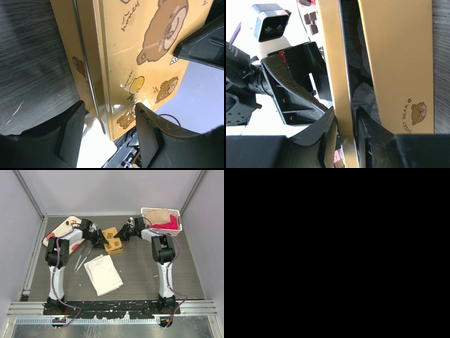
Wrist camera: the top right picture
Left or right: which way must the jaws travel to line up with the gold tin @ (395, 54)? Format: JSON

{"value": "right"}

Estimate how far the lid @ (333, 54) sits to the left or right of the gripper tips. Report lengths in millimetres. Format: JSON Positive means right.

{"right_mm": -7}

